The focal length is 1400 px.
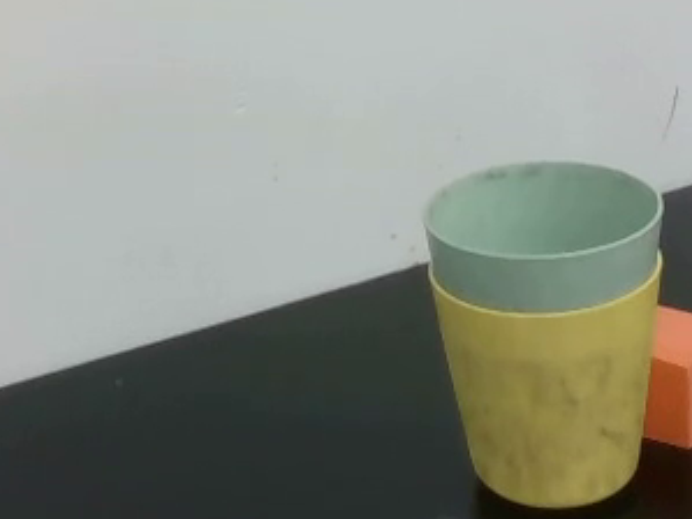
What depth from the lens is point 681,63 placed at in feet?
2.443

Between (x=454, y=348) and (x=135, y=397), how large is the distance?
18.4 centimetres

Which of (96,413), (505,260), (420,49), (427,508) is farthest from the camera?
(420,49)

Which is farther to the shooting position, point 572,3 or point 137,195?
point 572,3

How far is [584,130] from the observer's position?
2.406 feet

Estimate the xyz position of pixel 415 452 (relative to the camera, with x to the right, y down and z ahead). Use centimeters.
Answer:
(2.7, 7.6, 55.1)

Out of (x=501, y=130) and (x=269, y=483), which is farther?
(x=501, y=130)

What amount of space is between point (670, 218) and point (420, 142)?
14.0cm

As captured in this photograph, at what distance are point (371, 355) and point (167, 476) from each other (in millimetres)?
119

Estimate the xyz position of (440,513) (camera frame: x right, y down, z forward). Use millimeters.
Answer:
(34, 92, 514)

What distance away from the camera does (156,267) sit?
656mm

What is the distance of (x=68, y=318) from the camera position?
646 millimetres

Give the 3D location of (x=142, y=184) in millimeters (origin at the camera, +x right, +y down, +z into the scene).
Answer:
(-93, -34, 638)

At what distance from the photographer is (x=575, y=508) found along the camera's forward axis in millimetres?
508

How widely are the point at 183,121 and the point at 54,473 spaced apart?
0.171 metres

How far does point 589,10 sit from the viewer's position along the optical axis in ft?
2.321

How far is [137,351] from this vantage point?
0.658m

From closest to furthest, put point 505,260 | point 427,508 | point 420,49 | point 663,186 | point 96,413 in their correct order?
1. point 505,260
2. point 427,508
3. point 96,413
4. point 420,49
5. point 663,186

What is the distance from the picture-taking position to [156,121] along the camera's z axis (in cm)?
62.9

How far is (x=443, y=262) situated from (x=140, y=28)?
210mm

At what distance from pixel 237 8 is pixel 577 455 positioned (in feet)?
0.850

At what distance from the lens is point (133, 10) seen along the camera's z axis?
605 millimetres

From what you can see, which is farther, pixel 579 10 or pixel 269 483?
pixel 579 10
